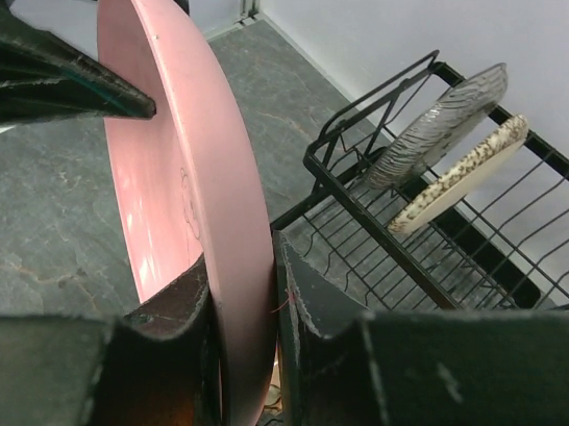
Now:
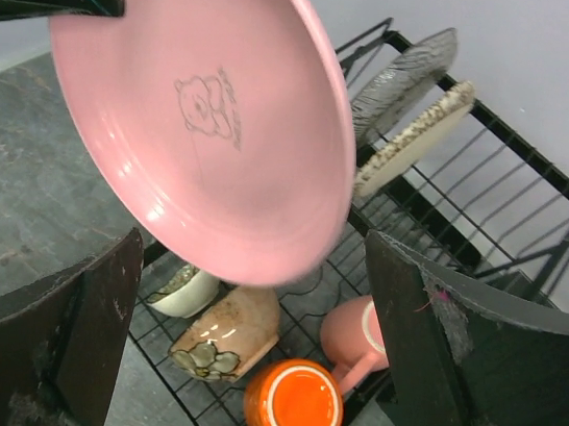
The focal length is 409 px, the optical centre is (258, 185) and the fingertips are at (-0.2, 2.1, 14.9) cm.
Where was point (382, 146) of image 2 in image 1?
[431, 180]
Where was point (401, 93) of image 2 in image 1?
[447, 131]
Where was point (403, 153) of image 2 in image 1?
[450, 192]
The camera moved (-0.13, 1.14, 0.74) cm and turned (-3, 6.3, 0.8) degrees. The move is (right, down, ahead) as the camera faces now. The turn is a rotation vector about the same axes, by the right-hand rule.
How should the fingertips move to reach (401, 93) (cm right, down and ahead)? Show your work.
Same point in image 1: (447, 131)
Lens distortion: small
Without the rotation = (447, 131) rotated by (3, -6.3, -0.8) degrees = (395, 110)
Shift in y = 110 - 93 = 17 px
Pixels from centre = 110 - 185 = -75 px
Depth = (focal length * move down - pixels from centre * move ahead) / shift = (409 * 1.14 - (-75) * 0.74) / 17 = (466.26 - (-55.5)) / 17 = 521.76 / 17 = 30.7 cm
Right of the camera = (x - centre x) * depth / focal length = (401 - 258) * 30.7 / 409 = 10.7 cm
Down from the camera = (y - centre y) * depth / focal length = (93 - 185) * 30.7 / 409 = -6.9 cm
Offset = (right, down, depth) - fingertips = (10.7, -6.9, 30.7) - (-0.2, 2.1, 14.9) = (10.9, -9.0, 15.8) cm
Would closing now pinch that exact spot? no
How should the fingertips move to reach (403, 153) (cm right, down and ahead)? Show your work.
Same point in image 1: (450, 192)
Lens distortion: small
Without the rotation = (450, 192) rotated by (3, -6.3, -0.8) degrees = (398, 168)
Shift in y = 168 - 153 = 15 px
Pixels from centre = 168 - 185 = -17 px
Depth = (focal length * move down - pixels from centre * move ahead) / shift = (409 * 1.14 - (-17) * 0.74) / 15 = (466.26 - (-12.58)) / 15 = 478.84 / 15 = 31.9 cm
Right of the camera = (x - centre x) * depth / focal length = (403 - 258) * 31.9 / 409 = 11.3 cm
Down from the camera = (y - centre y) * depth / focal length = (153 - 185) * 31.9 / 409 = -2.5 cm
Offset = (right, down, depth) - fingertips = (11.3, -2.5, 31.9) - (-0.2, 2.1, 14.9) = (11.5, -4.6, 17.0) cm
Would closing now pinch that exact spot? no
